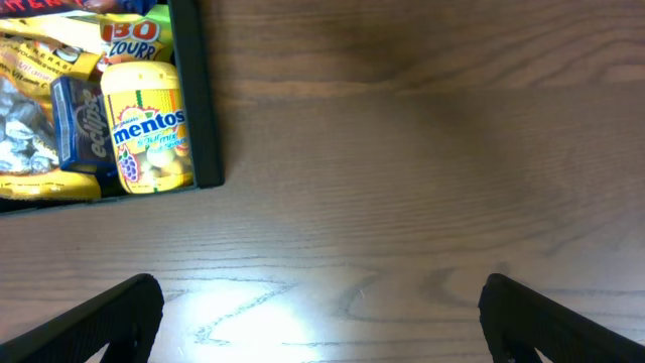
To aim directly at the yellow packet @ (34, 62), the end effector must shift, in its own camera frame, up.
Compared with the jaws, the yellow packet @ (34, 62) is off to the left.
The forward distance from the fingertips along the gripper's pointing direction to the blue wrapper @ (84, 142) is 16.6 cm.
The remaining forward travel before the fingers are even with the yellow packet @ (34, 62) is 18.9 cm.
